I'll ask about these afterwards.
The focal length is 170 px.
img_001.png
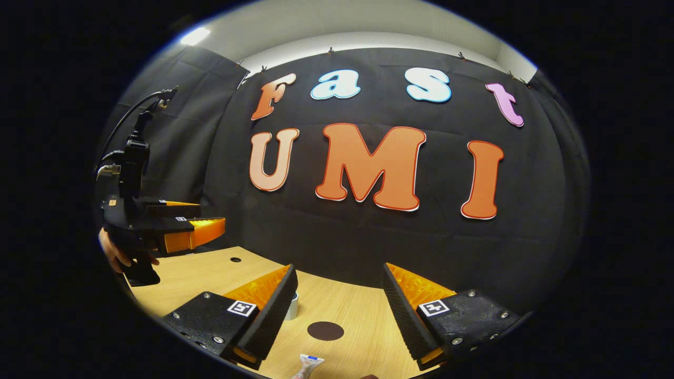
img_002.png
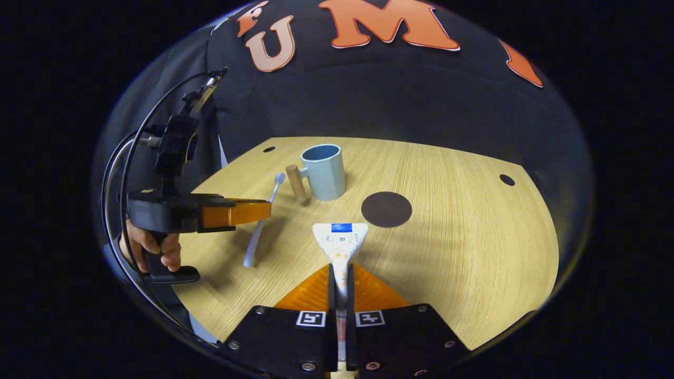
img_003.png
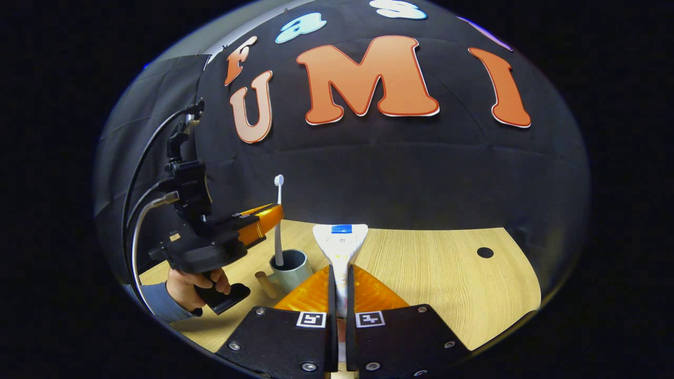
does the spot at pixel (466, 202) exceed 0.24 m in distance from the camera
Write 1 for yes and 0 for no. 1
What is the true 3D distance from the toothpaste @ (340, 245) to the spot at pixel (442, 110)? 0.394 m
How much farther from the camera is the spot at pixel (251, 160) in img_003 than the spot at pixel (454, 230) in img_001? 0.139 m
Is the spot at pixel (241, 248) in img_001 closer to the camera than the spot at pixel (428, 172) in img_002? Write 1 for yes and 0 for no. 0
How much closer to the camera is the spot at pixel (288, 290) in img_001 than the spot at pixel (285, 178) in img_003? 0.483 m
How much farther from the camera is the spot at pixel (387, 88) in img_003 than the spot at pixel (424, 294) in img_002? 0.156 m
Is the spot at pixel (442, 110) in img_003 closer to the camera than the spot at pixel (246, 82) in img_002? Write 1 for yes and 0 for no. 1
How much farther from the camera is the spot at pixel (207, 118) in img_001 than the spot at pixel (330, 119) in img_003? 0.229 m
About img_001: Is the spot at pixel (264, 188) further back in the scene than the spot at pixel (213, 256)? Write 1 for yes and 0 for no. 1
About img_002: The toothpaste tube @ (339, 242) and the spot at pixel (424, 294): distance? 0.146 m
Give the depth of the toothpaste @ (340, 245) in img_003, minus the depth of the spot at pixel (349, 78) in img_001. -0.463 m
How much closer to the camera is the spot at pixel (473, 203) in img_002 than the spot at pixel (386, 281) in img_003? 0.045 m
